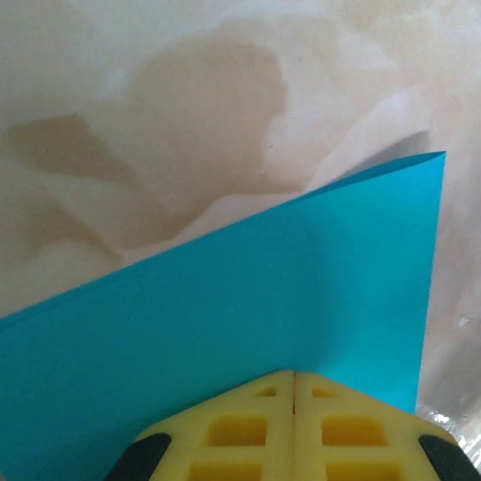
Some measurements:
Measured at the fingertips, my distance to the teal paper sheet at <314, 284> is 28 millimeters.
